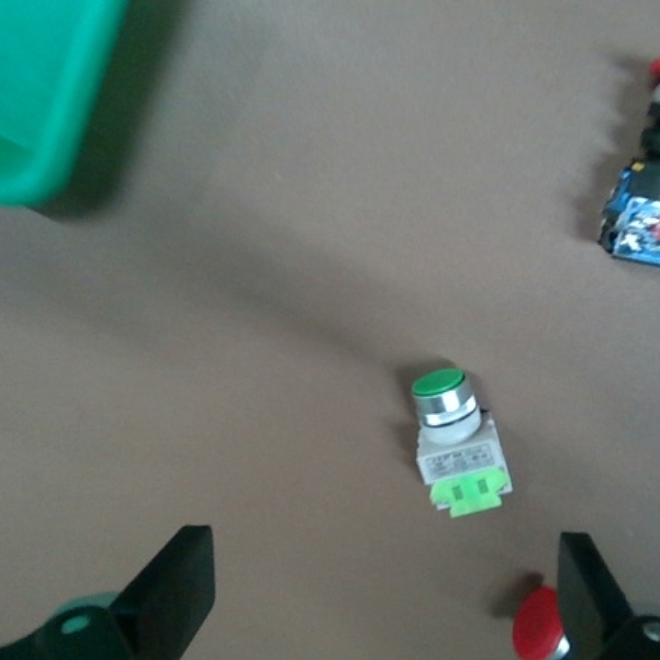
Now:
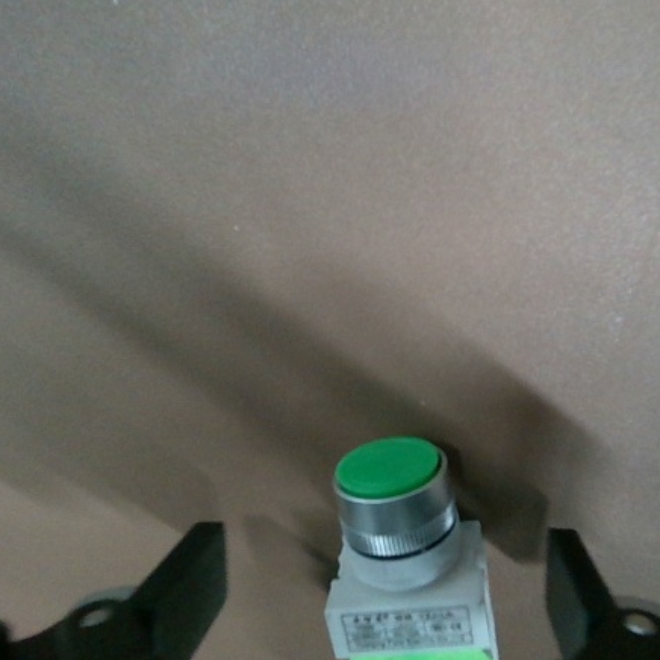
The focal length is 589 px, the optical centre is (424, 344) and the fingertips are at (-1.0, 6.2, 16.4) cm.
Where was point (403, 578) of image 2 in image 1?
[454, 435]
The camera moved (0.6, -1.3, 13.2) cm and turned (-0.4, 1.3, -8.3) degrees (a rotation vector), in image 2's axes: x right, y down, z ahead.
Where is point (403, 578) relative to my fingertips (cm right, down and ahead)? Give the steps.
In image 1: (454, 435)
Lens distortion: small
Without the rotation = (454, 435) rotated by (0.4, -1.3, 8.3) degrees = (428, 433)
Parallax in y = 433 − 578 = -145 px
Pixels from centre = 433 − 344 = 89 px
Depth = (focal length × move down − pixels from centre × move ahead) / parallax = (589 × (-1.3) − 89 × 13.2) / (-145) = (-765.7 − 1174.8) / (-145) = -1940.5 / (-145) = 13.4 cm
Right of the camera = (x − centre x) × depth / focal length = (403 − 424) × 13.4 / 589 = -0.5 cm
Down from the camera = (y − centre y) × depth / focal length = (578 − 344) × 13.4 / 589 = 5.3 cm
Offset = (right, down, depth) − fingertips = (-0.5, 5.3, 13.4) − (-1.0, 6.2, 16.4) = (0.5, -0.9, -3.0) cm
Would the fingertips close on that exact spot? maybe
